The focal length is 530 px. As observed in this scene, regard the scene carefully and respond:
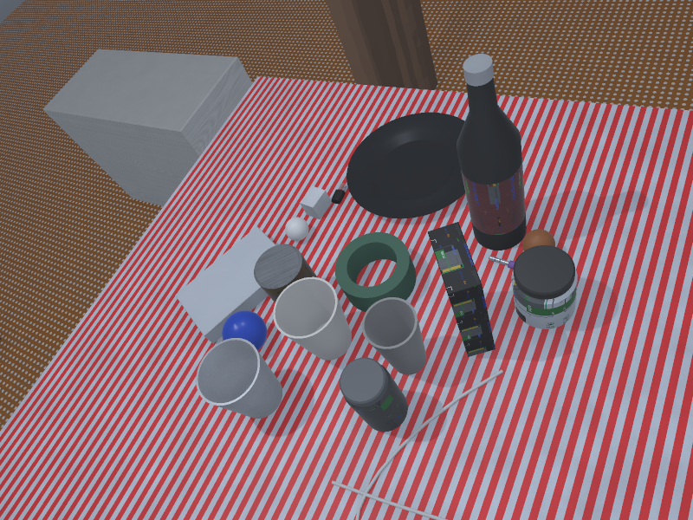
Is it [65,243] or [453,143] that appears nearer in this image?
[453,143]

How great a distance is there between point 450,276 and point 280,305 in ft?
0.829

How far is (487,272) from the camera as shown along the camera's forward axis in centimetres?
75.7

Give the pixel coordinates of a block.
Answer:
(315, 202)

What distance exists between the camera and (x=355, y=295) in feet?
2.452

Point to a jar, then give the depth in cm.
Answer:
(544, 287), 61.7 cm

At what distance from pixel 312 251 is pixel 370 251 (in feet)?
0.384

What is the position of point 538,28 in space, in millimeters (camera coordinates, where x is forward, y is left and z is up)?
(2237, -814, 983)

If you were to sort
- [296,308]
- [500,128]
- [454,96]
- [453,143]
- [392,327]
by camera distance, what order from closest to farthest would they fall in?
[500,128]
[392,327]
[296,308]
[453,143]
[454,96]

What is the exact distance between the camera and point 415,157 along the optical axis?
0.915 meters

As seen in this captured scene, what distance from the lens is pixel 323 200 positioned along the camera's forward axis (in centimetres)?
90.2

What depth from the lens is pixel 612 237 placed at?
2.382 feet

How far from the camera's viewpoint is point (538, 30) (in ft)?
7.309

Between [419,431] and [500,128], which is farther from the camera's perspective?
[419,431]

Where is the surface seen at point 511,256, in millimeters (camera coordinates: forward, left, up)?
(758, -237, 4)

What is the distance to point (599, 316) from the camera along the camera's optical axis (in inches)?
26.51

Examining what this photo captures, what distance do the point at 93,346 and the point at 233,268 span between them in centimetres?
29.2

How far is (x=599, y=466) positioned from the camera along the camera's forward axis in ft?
1.919

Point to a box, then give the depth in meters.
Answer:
(463, 288), 0.560 meters

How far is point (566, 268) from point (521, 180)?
0.129 m

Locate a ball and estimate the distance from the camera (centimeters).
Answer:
[245, 328], 76.1 centimeters
